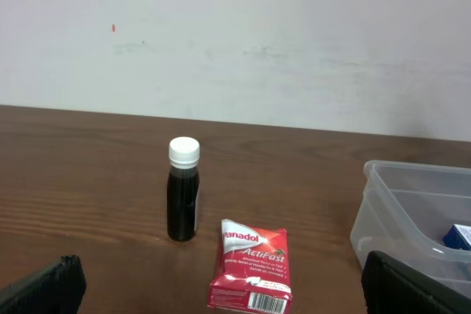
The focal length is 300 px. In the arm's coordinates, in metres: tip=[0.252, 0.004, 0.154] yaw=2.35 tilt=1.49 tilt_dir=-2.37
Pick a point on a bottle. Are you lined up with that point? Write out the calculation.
Bottle: at (184, 145)
Going straight down, the gripper lands: below the image
Offset right in the image ≈ -0.024 m
Offset up in the image ≈ 0.186 m
Image right, in the arm's axes = (cos(yaw), sin(yaw)) = (cos(2.35), sin(2.35)) = (-0.703, 0.711)
Image up, in the arm's axes = (-sin(yaw), cos(yaw)) = (-0.711, -0.703)
Move = offset right × image right + offset up × image up = -0.024 × (-0.703, 0.711) + 0.186 × (-0.711, -0.703) = (-0.115, -0.148) m
Target = tip + move = (0.252, 0.004) + (-0.115, -0.148) = (0.137, -0.144) m
Distance to move = √((-0.115)² + (-0.148)²) = 0.187 m
Lined up (within 0.02 m)? 0.187 ≥ 0.02, so no
